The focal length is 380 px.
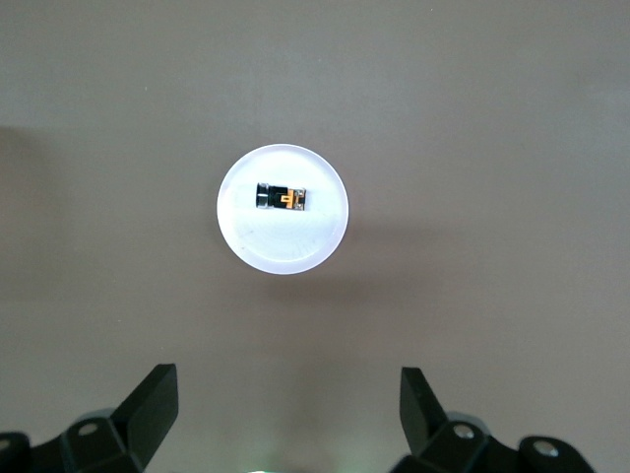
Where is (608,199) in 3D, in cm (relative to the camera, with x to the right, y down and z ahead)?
(42.8, -5.6, 55.3)

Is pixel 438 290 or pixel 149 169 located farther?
pixel 438 290

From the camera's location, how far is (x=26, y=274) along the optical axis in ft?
1.89

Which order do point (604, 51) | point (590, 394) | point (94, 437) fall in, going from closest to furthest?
point (94, 437), point (604, 51), point (590, 394)

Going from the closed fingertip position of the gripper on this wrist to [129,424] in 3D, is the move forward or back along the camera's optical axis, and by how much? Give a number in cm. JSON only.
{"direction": "back", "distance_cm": 5.1}

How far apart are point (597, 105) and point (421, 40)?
26.3 centimetres

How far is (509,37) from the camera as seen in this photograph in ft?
1.66

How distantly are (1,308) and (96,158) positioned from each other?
28.9 centimetres

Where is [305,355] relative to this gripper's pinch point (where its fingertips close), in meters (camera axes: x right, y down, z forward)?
(-0.008, 0.126, 0.440)

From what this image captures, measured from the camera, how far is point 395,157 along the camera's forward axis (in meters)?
0.54

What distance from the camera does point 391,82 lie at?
51.9 cm

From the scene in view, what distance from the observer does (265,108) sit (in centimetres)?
52.6

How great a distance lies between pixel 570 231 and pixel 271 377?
1.678 feet

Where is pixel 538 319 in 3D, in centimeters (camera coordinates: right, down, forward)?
(34.7, 12.8, 59.3)

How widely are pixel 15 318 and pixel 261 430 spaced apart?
42.8 centimetres

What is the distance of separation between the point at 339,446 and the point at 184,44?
2.171 ft

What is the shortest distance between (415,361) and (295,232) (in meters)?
0.28

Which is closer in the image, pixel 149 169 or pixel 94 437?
pixel 94 437

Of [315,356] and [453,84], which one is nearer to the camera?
[453,84]

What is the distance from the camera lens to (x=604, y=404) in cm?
62.4

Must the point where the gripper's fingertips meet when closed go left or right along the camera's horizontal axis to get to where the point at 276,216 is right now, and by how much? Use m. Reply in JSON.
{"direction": "left", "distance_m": 0.049}

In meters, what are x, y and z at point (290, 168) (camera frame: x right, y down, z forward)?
(-0.038, -0.099, 0.541)

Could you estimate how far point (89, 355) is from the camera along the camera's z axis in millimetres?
604

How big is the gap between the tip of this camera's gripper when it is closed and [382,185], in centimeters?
42.1

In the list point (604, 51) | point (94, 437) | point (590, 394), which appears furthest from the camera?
point (590, 394)

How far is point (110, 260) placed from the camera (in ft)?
1.87

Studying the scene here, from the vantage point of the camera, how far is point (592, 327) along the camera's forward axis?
596mm
